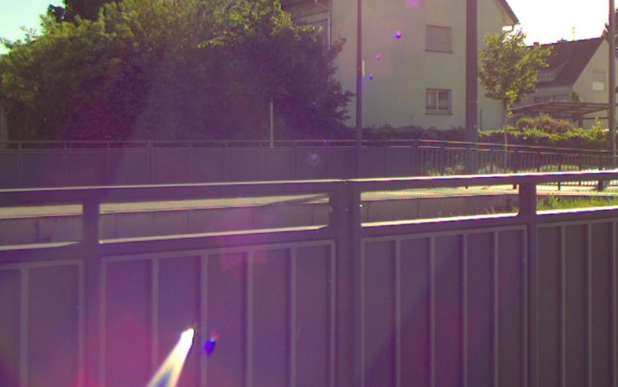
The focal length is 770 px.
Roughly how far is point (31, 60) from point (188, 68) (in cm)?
456

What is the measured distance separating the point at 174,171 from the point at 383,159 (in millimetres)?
4477

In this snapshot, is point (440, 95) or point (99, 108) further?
point (440, 95)

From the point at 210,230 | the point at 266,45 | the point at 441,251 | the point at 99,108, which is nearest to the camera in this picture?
the point at 441,251

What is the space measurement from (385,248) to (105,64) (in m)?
15.6

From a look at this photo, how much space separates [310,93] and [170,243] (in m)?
17.2

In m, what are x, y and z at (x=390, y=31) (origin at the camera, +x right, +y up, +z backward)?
(3.57, 6.80, -33.29)

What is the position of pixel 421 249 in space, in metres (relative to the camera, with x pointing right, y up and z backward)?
(1.23, -0.58, -8.48)

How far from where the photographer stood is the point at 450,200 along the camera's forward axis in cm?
1329

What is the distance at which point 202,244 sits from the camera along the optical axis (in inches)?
357

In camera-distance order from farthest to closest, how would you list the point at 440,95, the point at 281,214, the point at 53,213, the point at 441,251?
the point at 440,95 → the point at 281,214 → the point at 53,213 → the point at 441,251

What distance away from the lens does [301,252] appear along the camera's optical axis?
8165 mm

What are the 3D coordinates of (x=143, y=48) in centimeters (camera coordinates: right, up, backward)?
(-492, 415, -2291)

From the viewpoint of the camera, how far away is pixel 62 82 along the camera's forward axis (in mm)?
22539

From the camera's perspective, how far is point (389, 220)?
36.3 ft

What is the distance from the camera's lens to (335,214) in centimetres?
1221

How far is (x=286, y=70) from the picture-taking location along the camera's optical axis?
24832 mm

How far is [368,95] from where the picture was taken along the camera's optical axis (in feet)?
108

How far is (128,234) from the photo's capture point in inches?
416

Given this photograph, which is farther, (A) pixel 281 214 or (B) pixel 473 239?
(A) pixel 281 214

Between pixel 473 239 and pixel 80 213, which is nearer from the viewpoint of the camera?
pixel 473 239

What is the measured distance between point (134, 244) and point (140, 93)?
1450cm

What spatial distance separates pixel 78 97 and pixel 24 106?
3.83 metres
